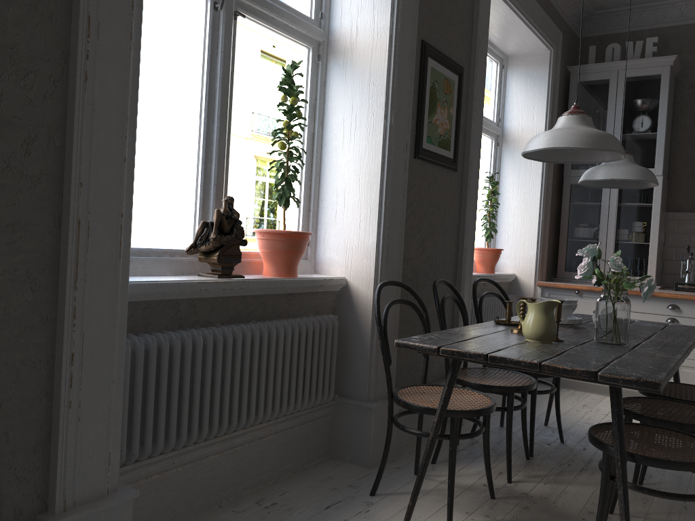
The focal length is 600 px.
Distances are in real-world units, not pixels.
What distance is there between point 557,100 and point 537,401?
8.30ft

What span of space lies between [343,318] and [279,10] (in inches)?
58.3

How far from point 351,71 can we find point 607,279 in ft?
5.14

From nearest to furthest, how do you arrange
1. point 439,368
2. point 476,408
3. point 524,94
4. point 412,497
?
point 412,497 < point 476,408 < point 439,368 < point 524,94

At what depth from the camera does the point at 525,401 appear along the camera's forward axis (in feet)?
9.92

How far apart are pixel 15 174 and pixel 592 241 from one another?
4650 mm

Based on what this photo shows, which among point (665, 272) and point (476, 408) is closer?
point (476, 408)

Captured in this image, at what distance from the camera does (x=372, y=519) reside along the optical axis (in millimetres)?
2350

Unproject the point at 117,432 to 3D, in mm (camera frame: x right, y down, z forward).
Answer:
(-738, 497, 1735)

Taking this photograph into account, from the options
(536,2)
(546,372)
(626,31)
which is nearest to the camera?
(546,372)

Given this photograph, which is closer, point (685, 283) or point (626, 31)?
point (685, 283)

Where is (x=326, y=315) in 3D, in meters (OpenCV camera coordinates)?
(-0.22, 0.26, 2.83)

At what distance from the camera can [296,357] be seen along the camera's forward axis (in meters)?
2.61

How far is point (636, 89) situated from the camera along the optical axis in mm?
5033

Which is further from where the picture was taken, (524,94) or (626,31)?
(626,31)

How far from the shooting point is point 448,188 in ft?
11.6

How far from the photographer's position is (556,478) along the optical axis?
2902 millimetres

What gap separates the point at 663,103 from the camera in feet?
16.1

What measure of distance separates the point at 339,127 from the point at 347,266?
0.70m

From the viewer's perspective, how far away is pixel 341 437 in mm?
2969

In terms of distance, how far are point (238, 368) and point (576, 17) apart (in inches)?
186

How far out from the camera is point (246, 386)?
2.36 meters

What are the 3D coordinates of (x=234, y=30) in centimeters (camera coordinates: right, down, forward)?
(-59, -98, 257)
